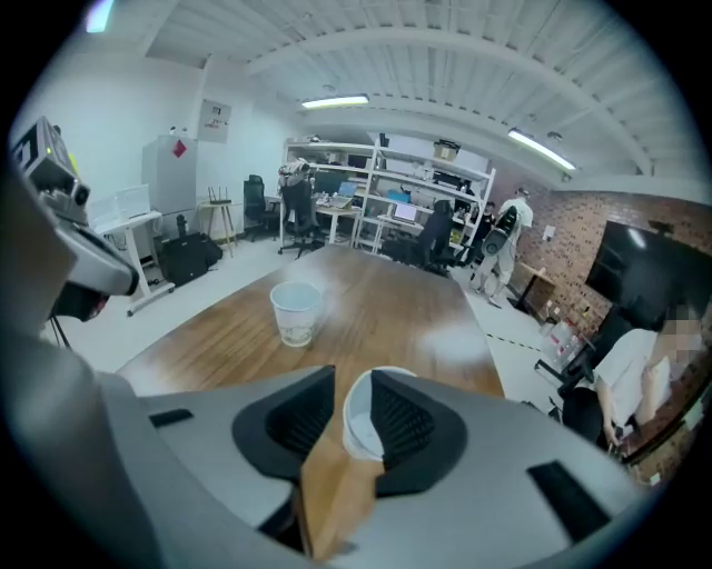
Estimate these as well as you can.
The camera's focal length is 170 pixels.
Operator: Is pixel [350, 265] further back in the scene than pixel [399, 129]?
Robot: No
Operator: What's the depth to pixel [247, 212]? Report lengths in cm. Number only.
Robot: 252
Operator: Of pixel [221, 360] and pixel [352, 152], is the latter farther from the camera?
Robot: Yes
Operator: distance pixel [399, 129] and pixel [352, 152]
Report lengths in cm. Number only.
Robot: 105
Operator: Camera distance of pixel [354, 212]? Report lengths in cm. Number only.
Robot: 251
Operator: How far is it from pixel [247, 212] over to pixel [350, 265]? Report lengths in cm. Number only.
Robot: 292
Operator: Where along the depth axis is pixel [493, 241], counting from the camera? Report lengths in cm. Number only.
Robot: 203
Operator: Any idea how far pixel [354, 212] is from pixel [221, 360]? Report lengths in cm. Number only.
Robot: 261
